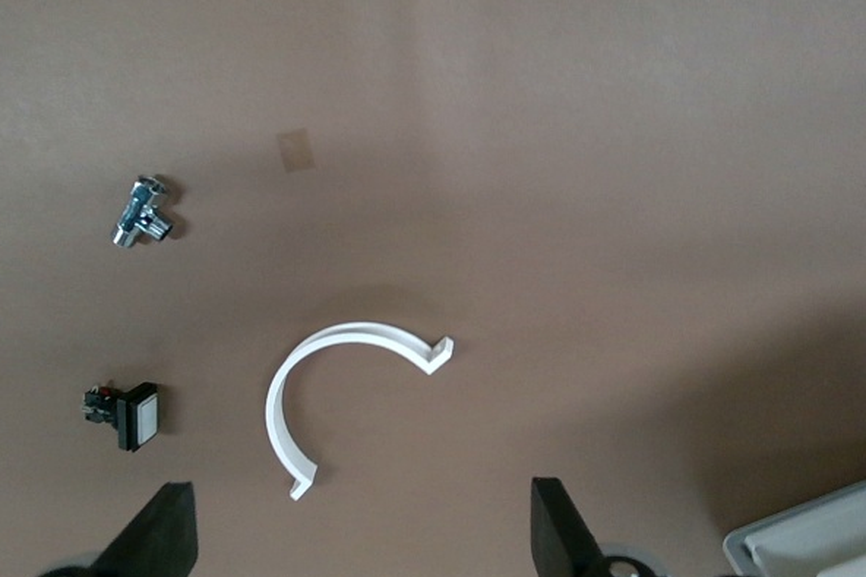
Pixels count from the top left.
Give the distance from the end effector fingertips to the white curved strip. 28.7 cm
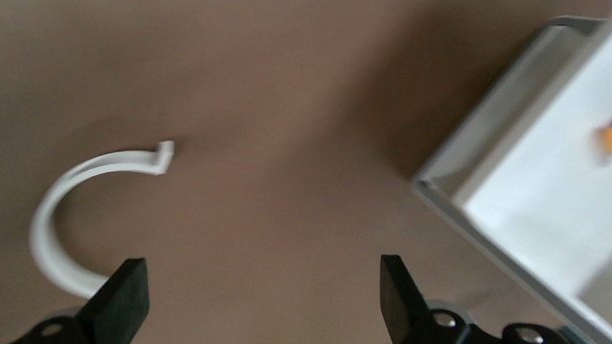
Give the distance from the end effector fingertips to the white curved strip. 32.4 cm
